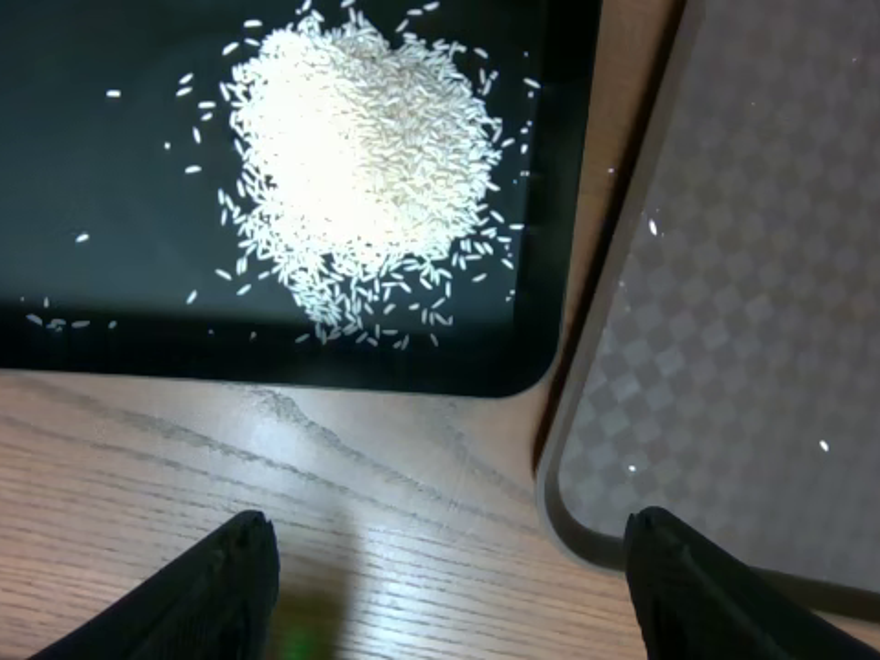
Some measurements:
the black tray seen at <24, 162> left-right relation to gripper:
Left.
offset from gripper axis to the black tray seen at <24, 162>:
0.169 meters left and 0.029 meters up.
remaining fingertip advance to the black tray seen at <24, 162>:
0.172 meters.
